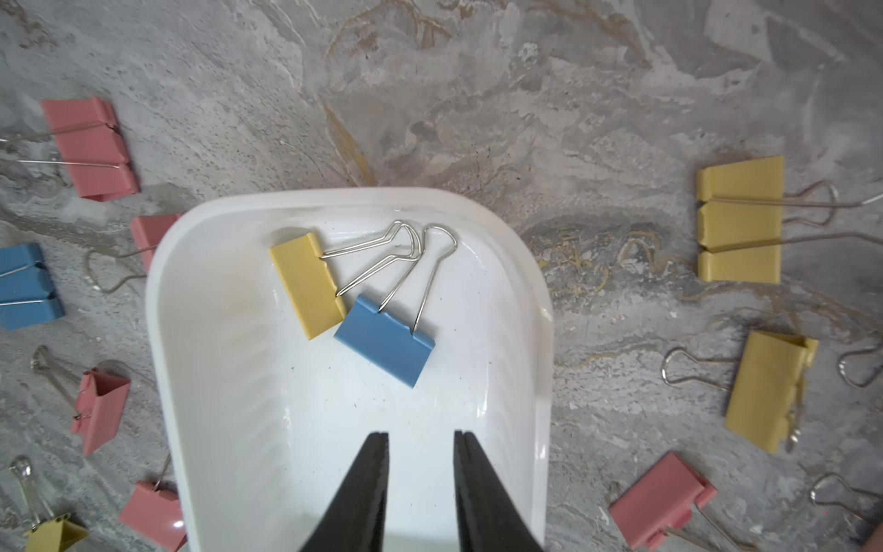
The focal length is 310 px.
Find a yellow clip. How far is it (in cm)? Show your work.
Location: (765, 409)
Opposite edges: (757, 446), (782, 334)
Apparent span = √((782 − 757)² + (446 − 334)²) = 115 px
Physical span ≈ 5.3 cm
Depth = focal length × physical span / apparent span = 310 × 5.3 / 115 = 14.3 cm
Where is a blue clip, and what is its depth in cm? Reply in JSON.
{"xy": [397, 347], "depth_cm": 17.0}
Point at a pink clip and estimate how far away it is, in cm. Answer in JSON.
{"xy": [102, 395], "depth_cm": 20.5}
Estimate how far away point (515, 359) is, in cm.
17.4
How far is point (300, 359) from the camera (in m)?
0.19
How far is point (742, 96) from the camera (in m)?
0.14
